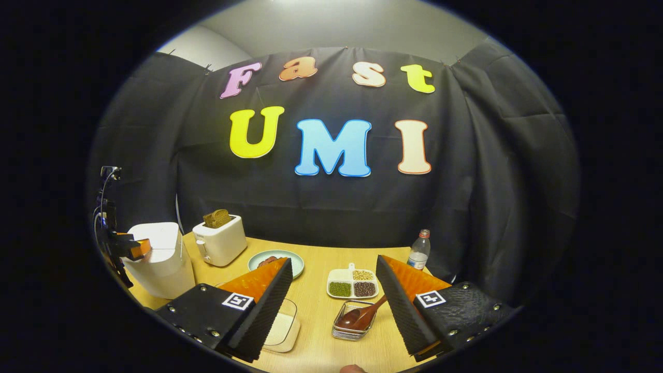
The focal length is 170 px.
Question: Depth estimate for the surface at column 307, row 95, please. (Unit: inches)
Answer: Its depth is about 28.6 inches.

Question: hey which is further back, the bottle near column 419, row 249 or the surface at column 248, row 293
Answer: The bottle near column 419, row 249 is deeper.

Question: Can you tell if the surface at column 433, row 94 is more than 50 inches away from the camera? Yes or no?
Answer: no

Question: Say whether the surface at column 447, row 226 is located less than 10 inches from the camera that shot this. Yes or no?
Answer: no

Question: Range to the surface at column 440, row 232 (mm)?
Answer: I'd estimate 671 millimetres.

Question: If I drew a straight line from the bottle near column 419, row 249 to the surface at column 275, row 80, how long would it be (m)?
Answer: Straight line: 1.112 metres.

